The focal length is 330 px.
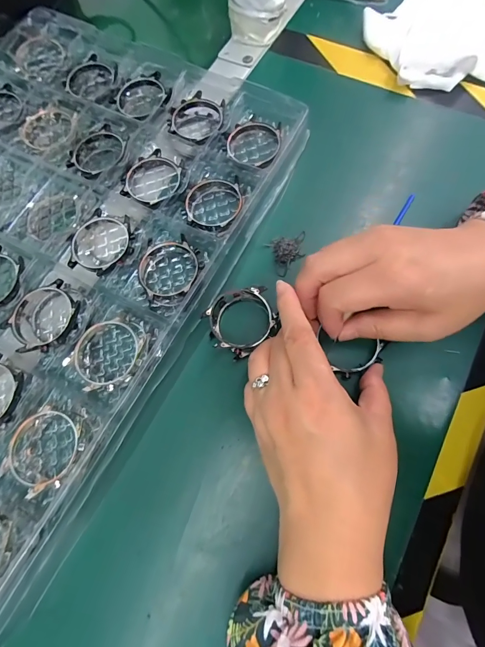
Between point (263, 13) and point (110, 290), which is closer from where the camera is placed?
point (110, 290)

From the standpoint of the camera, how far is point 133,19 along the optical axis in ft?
1.49

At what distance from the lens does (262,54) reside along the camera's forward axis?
34.5 centimetres

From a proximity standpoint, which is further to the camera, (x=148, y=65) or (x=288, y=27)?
(x=288, y=27)

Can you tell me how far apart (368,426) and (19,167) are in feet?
1.17

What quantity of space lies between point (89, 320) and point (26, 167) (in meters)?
0.17

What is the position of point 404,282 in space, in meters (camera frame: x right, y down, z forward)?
(0.091, -0.023, 0.184)

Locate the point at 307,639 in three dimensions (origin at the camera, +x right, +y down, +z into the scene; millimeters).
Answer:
(29, 142, 148)

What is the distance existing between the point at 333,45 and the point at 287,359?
34.8cm

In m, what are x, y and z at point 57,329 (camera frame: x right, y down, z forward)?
(-0.137, 0.004, 0.243)

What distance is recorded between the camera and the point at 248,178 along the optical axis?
27.6 centimetres

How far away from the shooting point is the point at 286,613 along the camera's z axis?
0.16 meters

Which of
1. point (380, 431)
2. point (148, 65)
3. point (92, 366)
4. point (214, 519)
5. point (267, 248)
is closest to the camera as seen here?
point (380, 431)

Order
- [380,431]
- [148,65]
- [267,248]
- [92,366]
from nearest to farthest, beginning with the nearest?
[380,431], [92,366], [267,248], [148,65]

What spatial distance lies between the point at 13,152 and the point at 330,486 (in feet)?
1.23

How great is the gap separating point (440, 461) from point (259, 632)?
5.97 inches

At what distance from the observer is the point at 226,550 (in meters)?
0.20

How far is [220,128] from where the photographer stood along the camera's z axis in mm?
295

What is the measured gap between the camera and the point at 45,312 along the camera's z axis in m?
0.25

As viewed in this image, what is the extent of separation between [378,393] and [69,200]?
287 mm

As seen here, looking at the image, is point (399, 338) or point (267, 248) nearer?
point (399, 338)

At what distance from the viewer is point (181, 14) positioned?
0.44 meters

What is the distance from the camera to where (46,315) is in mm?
249
